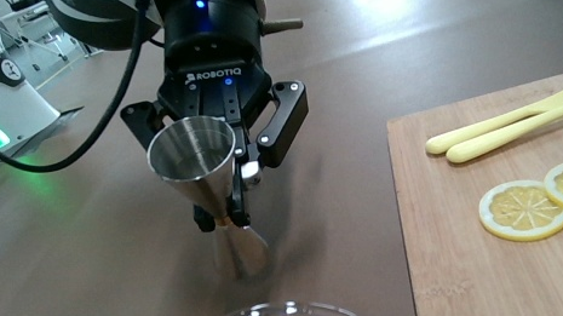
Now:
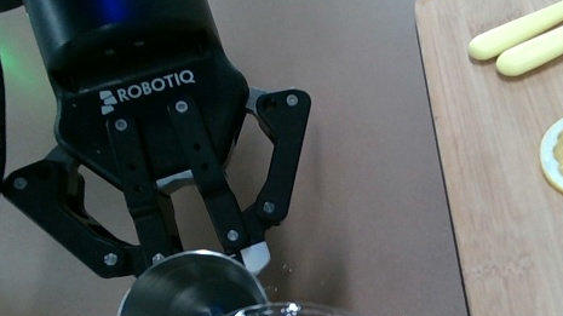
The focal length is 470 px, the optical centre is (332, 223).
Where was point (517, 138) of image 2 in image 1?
[461, 202]
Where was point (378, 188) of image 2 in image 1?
[348, 247]
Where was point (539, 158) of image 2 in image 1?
[478, 212]
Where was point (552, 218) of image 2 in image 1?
[489, 253]
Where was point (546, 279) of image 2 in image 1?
[483, 295]
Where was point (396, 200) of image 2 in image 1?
[362, 255]
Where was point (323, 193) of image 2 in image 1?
[301, 252]
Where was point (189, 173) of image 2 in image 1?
moved
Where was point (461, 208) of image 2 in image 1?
[415, 250]
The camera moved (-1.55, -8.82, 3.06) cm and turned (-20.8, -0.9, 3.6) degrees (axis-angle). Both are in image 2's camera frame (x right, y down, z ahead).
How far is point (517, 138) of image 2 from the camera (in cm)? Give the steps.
Same point in image 1: (461, 202)
Lens distortion: small
Corrected for the turn = (461, 202) rotated by (20.8, 0.9, -3.6) degrees = (474, 10)
Disparity in y = 10 - 138 = -128 px
Pixels from centre = 10 - 223 = -213 px
Depth = (focal length * move down - pixels from centre * move ahead) / disparity = (470 * (-8.82) - (-213) * 3.06) / (-128) = (-4145.4 - (-651.78)) / (-128) = -3493.62 / (-128) = 27.3 cm
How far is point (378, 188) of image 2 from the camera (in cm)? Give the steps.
Same point in image 1: (348, 247)
Lens distortion: small
Corrected for the turn = (348, 247) rotated by (20.8, 0.9, -3.6) degrees = (352, 70)
Disparity in y = 70 - 188 = -118 px
Pixels from centre = 70 - 223 = -153 px
Depth = (focal length * move down - pixels from centre * move ahead) / disparity = (470 * (-8.82) - (-153) * 3.06) / (-118) = (-4145.4 - (-468.18)) / (-118) = -3677.22 / (-118) = 31.2 cm
